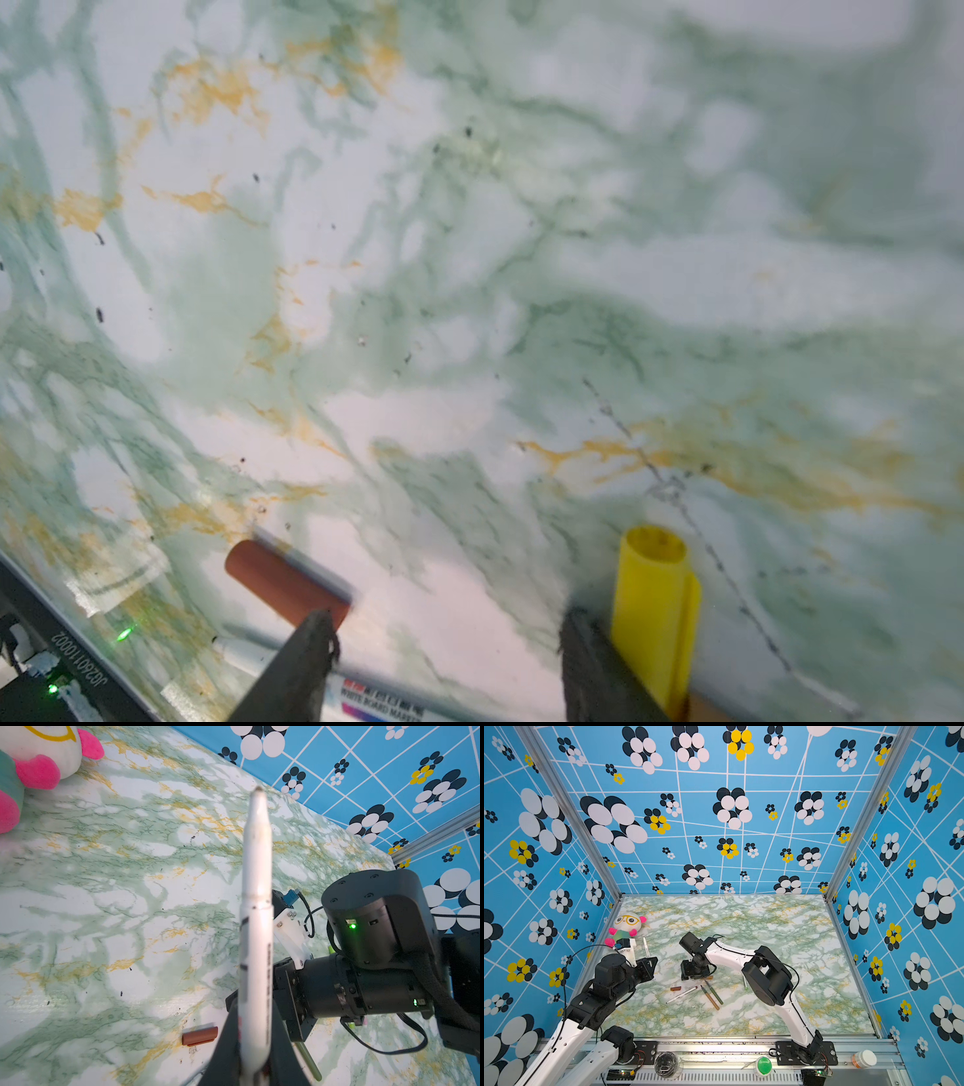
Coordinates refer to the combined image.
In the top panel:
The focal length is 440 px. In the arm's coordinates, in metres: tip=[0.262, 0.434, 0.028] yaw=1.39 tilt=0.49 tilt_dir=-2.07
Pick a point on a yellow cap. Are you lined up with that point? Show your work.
Yellow cap: pixel (654, 613)
Spot straight below the gripper: (467, 587)
Gap right in the image ≈ 0.040 m
Gap up in the image ≈ 0.017 m, ignoring height (the point only appears below the landing spot because of the viewpoint)
Image right, in the arm's axes = (cos(yaw), sin(yaw)) = (cos(1.39), sin(1.39)) = (0.180, 0.984)
Image up, in the arm's axes = (-sin(yaw), cos(yaw)) = (-0.984, 0.180)
Move = gap right × image right + gap up × image up = 0.040 × (0.180, 0.984) + 0.017 × (-0.984, 0.180) = (-0.010, 0.042) m
New position = tip + move = (0.262, 0.434) + (-0.010, 0.042) = (0.252, 0.476) m
Length of the move = √((-0.010)² + 0.042²) = 0.043 m
Lined up (within 0.02 m)? 0.043 ≥ 0.02, so no
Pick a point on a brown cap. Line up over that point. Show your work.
Brown cap: pixel (285, 585)
Spot straight below the gripper: (467, 587)
Gap right in the image ≈ -0.056 m
Gap up in the image ≈ -0.016 m
Image right, in the arm's axes = (cos(yaw), sin(yaw)) = (cos(1.39), sin(1.39)) = (0.180, 0.984)
Image up, in the arm's axes = (-sin(yaw), cos(yaw)) = (-0.984, 0.180)
Move = gap right × image right + gap up × image up = -0.056 × (0.180, 0.984) + (-0.016) × (-0.984, 0.180) = (0.006, -0.058) m
New position = tip + move = (0.262, 0.434) + (0.006, -0.058) = (0.268, 0.376) m
Length of the move = √(0.006² + (-0.058)²) = 0.058 m
Lined up to begin with (within 0.02 m)? 0.058 ≥ 0.02, so no
